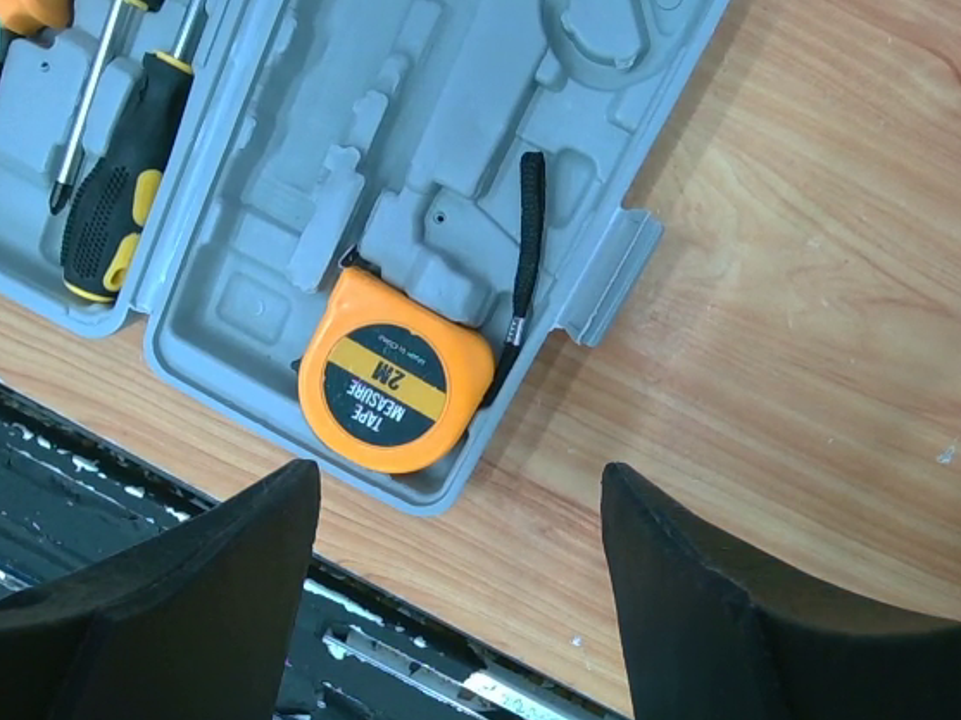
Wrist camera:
1. Looking across the image horizontally, which side of the gripper fingers is the black-and-yellow screwdriver at pixel (114,199) on?
left
2. Robot gripper question: is the tool case at pixel (366,116) within 10 inches of the fingertips in a straight line?
yep
3. If the gripper travels 2 inches the way it's pointing, do its fingertips pass the point level with the black-and-yellow screwdriver at pixel (114,199)?
nope
